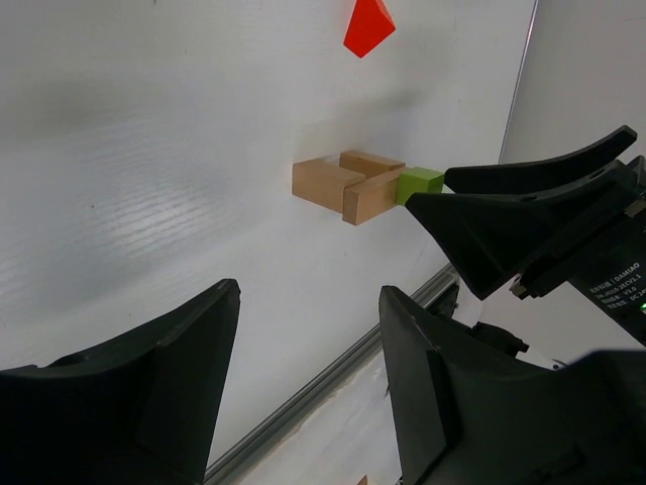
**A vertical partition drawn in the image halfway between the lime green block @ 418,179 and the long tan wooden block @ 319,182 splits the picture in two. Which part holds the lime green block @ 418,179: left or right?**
right

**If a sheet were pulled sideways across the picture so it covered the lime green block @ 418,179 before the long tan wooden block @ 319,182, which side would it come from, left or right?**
right

